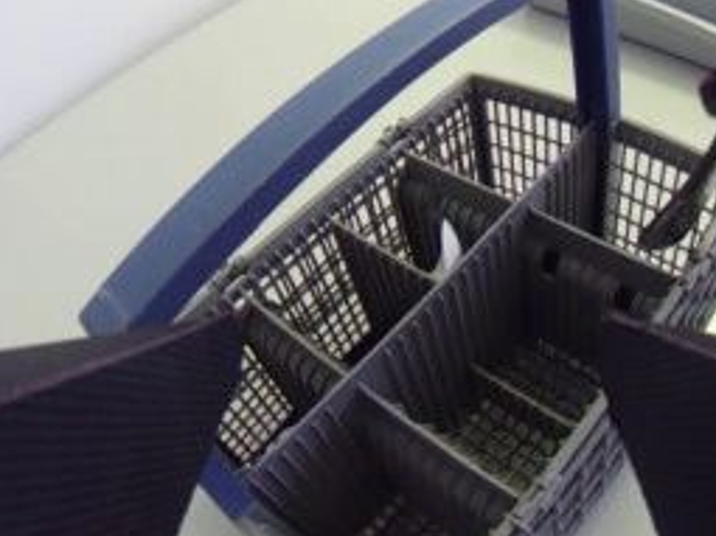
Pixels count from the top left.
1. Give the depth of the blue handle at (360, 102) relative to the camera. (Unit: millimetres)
148 mm
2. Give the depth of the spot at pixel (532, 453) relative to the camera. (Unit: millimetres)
265 mm
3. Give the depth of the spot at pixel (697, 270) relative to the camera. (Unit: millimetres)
205 mm
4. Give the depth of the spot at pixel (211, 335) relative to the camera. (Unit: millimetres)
97 mm
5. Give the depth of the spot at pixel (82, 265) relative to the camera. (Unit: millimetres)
463 mm
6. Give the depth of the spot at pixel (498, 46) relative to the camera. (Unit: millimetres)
524 mm
